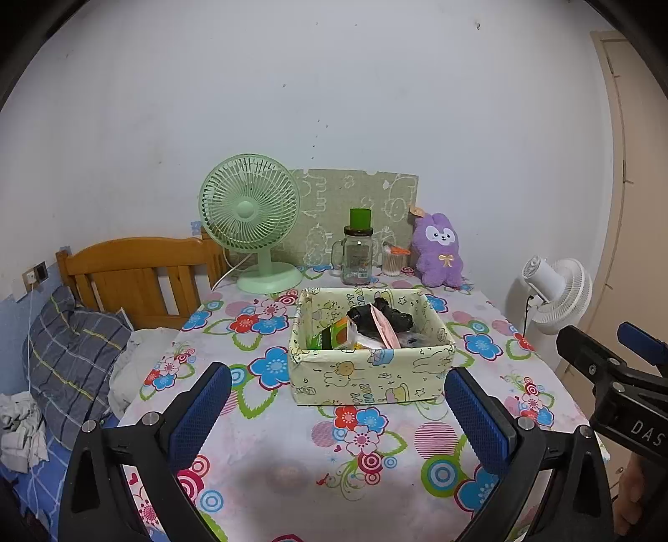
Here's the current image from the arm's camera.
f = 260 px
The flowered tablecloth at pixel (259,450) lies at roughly 0.247 metres from the camera.
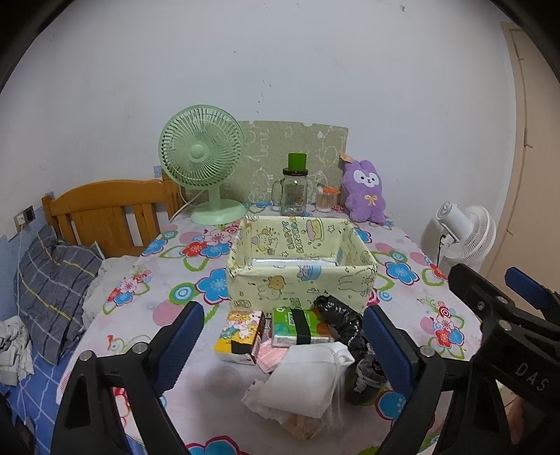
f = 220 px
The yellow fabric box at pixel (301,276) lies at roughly 0.257 metres from the camera.
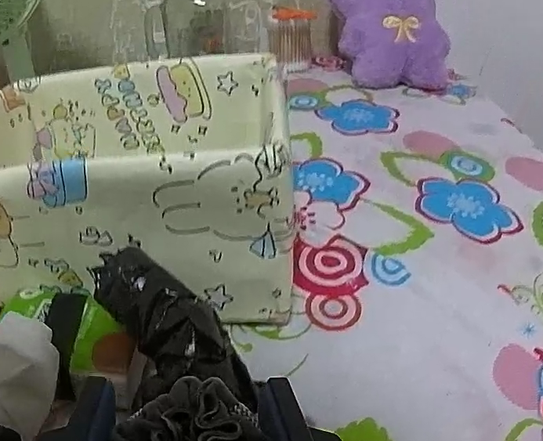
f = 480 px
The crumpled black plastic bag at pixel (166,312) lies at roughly 0.175 metres from the camera.
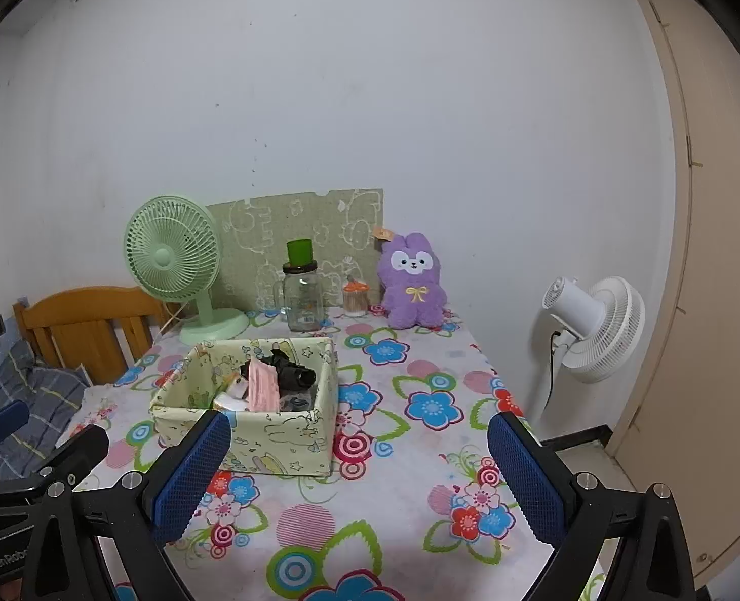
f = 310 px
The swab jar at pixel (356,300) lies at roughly 0.690 metres from the camera.
